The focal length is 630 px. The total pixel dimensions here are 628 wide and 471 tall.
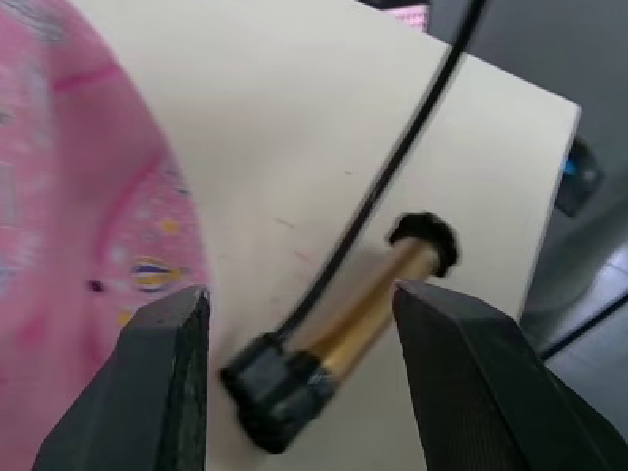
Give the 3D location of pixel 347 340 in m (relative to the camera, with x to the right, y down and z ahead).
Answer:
(0.016, 0.053, 0.321)

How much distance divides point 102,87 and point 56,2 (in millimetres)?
33

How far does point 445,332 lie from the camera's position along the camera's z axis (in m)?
0.083

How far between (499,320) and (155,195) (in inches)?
7.67

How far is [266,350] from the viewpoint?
0.986ft

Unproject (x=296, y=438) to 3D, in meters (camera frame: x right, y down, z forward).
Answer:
(-0.008, 0.093, 0.286)

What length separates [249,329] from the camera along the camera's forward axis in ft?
1.099

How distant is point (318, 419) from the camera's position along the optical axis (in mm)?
308

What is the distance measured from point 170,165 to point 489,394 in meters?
0.215

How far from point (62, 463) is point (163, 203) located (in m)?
0.203

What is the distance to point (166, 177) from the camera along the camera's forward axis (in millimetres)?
260

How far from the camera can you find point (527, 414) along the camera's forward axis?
0.066 m

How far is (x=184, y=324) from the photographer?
0.255ft

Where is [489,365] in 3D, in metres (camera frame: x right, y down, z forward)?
(0.019, 0.015, 0.072)

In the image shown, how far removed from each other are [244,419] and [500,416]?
233 mm

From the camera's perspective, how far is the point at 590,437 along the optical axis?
65 millimetres

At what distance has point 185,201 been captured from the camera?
0.267 meters
